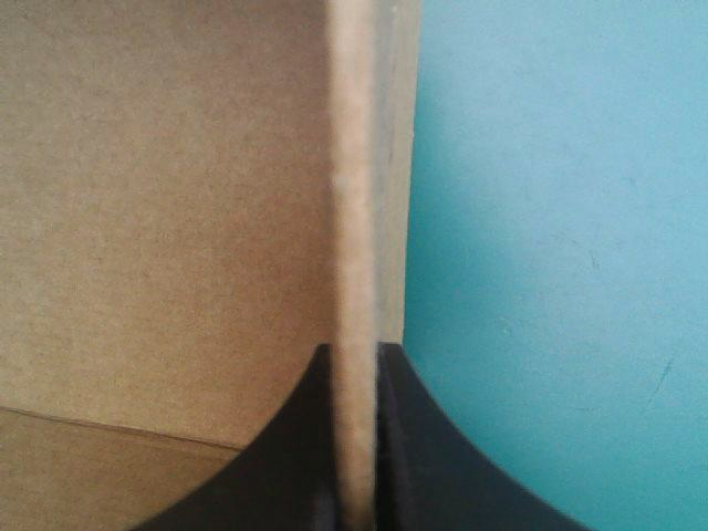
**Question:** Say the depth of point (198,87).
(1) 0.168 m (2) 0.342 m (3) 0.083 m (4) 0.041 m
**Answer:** (1) 0.168 m

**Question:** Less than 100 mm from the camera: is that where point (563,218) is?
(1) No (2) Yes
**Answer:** (1) No

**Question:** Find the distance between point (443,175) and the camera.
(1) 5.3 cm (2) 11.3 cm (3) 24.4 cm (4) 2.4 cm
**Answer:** (3) 24.4 cm

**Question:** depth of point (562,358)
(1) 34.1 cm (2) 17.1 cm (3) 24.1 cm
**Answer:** (3) 24.1 cm

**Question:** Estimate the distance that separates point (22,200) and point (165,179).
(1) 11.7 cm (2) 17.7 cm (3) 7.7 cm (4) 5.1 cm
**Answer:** (4) 5.1 cm

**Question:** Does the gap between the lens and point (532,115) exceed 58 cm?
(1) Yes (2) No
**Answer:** (2) No

